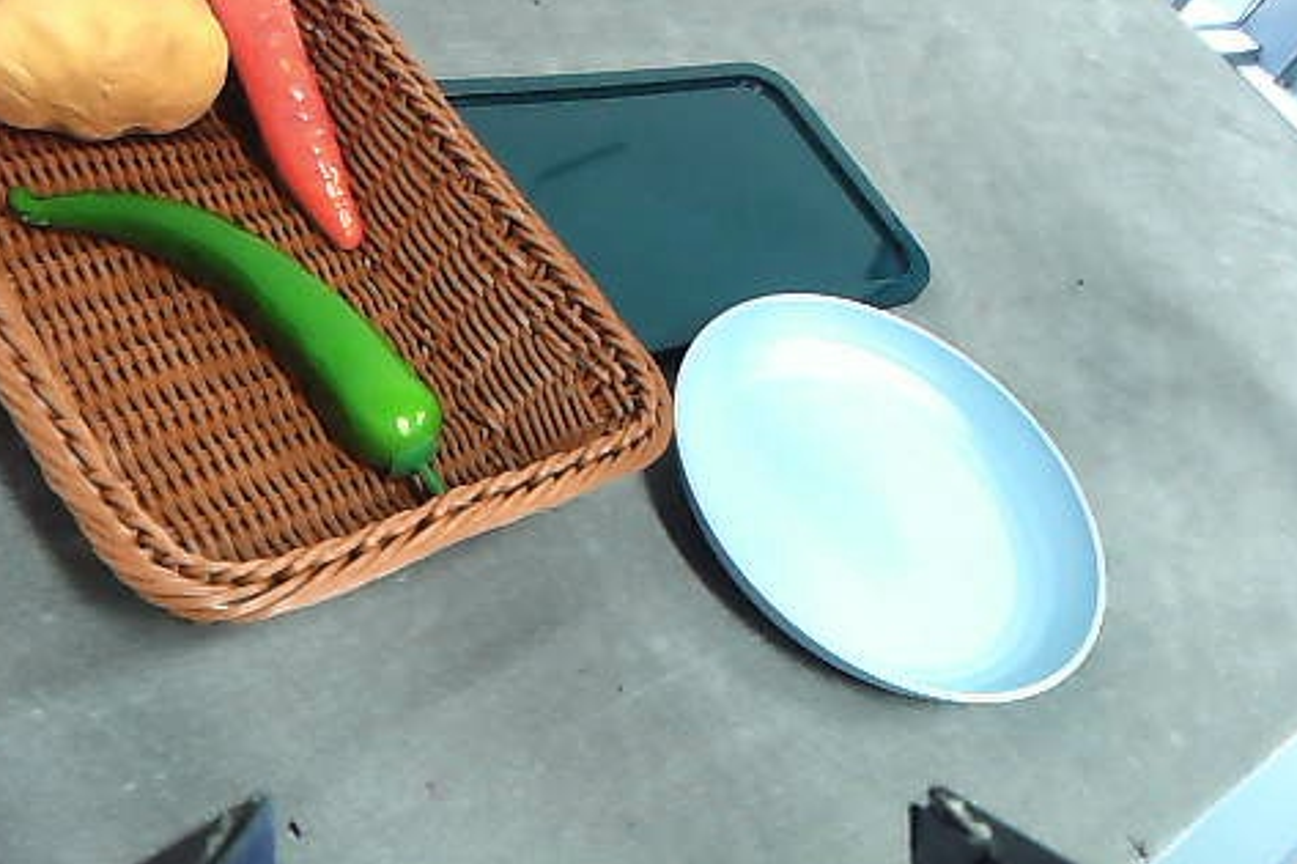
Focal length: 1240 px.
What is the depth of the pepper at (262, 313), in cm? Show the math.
Actual size ≈ 14.3 cm
Edge pixels: (90, 192), (440, 438)
Size in the image = √((440 - 90)² + (438 - 192)²) = 428 px
Distance = focal length · actual size / size in the image = 1240 · 14.3 / 428 = 41.4 cm
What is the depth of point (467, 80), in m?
0.568
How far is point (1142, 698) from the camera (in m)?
0.529
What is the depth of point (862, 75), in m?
0.722
